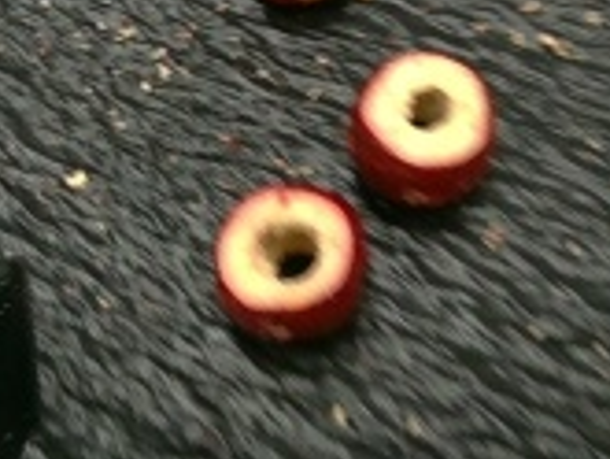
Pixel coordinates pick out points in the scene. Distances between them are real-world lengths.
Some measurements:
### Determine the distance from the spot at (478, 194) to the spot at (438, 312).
~3.0 cm

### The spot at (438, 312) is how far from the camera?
~16.4 cm

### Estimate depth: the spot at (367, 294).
~16.7 cm

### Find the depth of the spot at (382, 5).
~20.1 cm

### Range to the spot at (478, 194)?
~17.6 cm

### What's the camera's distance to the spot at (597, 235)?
~16.6 cm

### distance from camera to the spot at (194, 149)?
~18.7 cm

